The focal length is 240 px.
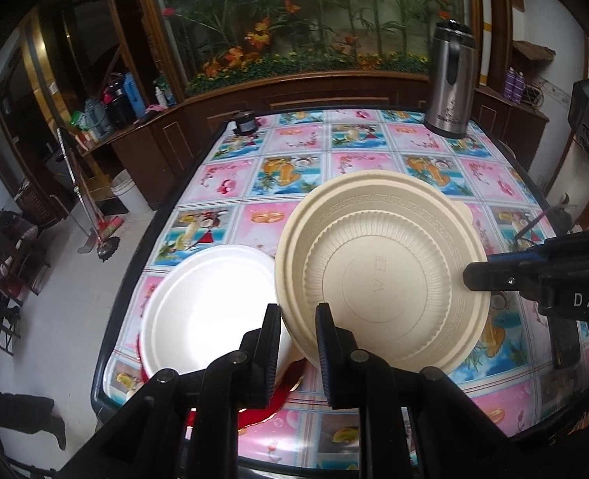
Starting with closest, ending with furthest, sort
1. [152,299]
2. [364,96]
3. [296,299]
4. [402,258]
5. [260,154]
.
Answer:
[296,299]
[402,258]
[152,299]
[260,154]
[364,96]

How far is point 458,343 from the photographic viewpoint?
115mm

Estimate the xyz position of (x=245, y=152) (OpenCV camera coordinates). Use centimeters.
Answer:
(-11.6, -20.8, 53.7)

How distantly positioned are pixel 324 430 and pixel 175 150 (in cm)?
167.1

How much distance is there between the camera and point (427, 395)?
53 mm

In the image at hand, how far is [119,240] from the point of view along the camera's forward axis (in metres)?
1.629

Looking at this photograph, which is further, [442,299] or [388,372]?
[442,299]

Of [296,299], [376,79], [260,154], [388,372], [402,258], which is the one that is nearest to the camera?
[388,372]

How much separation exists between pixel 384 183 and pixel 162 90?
1.624 metres

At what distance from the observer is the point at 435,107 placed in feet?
1.509

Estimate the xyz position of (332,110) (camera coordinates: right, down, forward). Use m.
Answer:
(0.111, -0.383, 0.628)

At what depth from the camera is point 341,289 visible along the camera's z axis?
6.40 inches

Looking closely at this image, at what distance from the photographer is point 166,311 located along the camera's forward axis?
20.9 cm

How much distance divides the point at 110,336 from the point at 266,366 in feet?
1.206

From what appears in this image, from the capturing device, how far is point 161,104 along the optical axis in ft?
3.943

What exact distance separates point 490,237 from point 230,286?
0.386 meters

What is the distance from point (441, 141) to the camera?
47.1 centimetres

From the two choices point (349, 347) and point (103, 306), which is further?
point (103, 306)

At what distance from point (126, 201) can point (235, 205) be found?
1825mm

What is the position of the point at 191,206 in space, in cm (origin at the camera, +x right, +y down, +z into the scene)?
(-20.5, -6.6, 44.0)

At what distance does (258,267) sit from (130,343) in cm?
25.2

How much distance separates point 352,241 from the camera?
0.171 metres

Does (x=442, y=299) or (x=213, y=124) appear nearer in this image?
(x=442, y=299)
